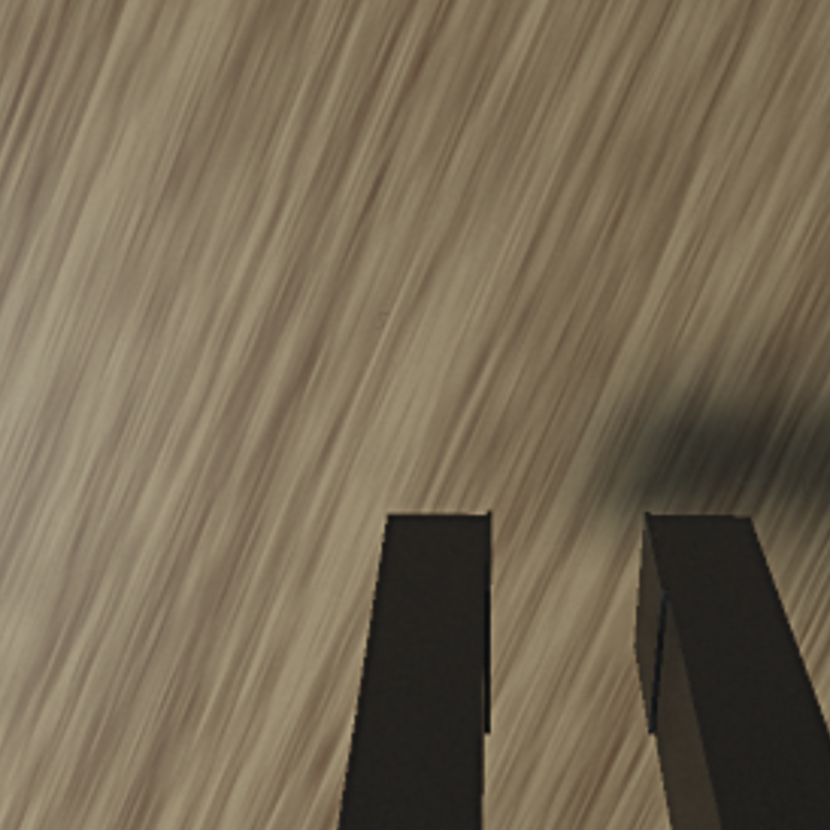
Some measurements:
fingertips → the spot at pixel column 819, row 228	7.0 cm.
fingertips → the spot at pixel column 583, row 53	8.0 cm.
